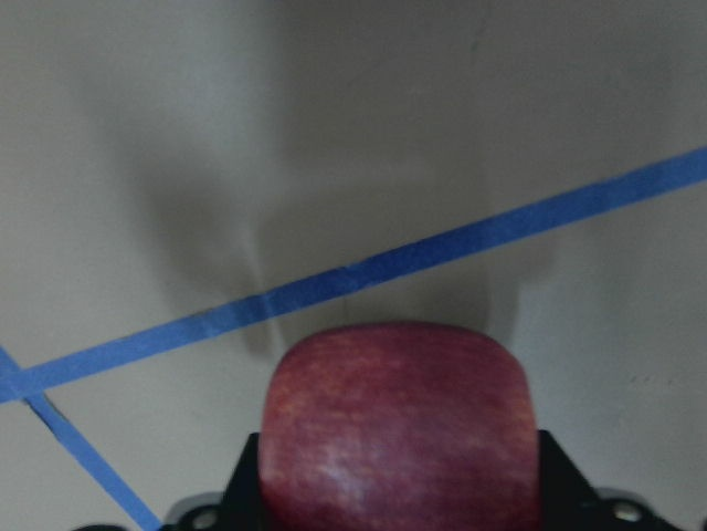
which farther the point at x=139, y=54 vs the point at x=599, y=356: the point at x=599, y=356
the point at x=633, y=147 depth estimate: 14.6 centimetres
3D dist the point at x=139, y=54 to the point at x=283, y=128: 4.1 centimetres
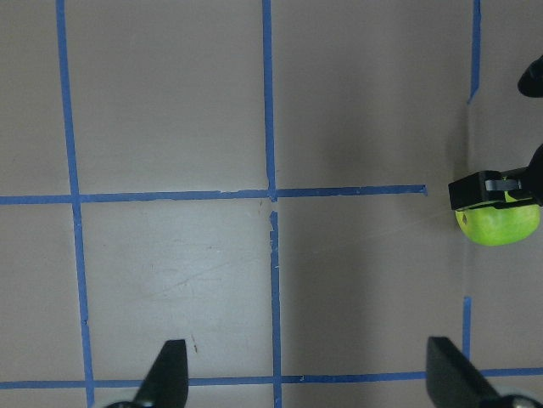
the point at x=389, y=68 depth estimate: 46.0 centimetres
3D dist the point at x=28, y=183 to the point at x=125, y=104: 15.4 centimetres
